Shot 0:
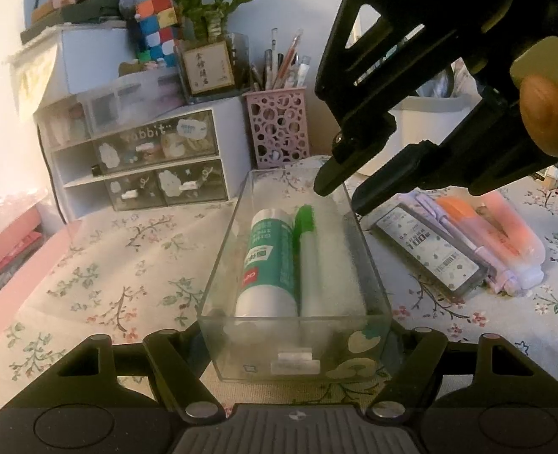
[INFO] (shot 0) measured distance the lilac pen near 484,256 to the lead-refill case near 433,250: 36 millimetres
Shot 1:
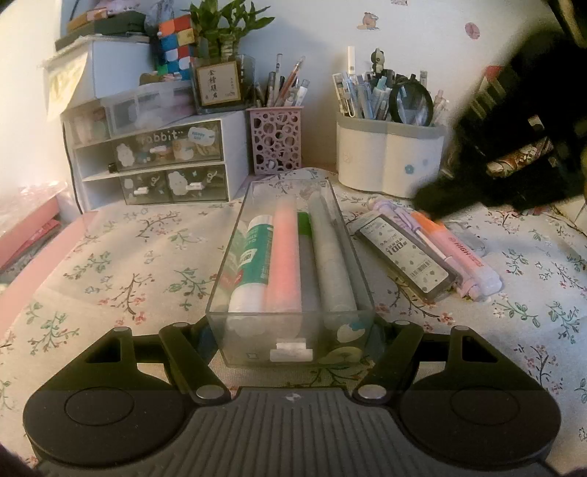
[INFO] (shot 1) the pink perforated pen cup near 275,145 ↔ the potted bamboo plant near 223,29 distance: 184 millimetres
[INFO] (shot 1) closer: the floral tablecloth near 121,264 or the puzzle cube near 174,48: the floral tablecloth
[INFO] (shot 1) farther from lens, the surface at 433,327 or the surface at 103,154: the surface at 103,154
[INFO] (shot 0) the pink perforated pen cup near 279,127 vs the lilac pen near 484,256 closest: the lilac pen
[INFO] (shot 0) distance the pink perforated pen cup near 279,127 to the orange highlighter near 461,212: 229 millimetres
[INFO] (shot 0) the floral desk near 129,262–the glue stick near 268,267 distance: 145 millimetres
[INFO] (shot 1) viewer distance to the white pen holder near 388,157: 276 millimetres
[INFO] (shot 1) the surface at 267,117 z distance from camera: 328 millimetres
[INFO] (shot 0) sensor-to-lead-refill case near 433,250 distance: 181 millimetres
